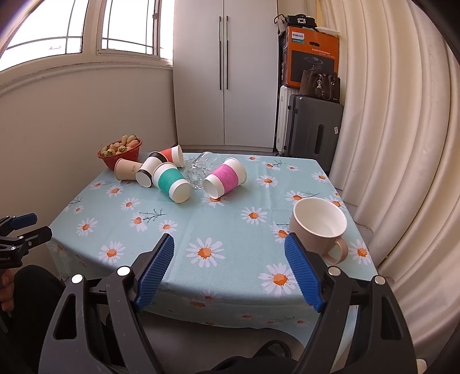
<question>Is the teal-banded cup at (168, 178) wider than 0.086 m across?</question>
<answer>Nope.</answer>
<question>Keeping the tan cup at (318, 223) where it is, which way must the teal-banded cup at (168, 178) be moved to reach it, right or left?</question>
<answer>Right.</answer>
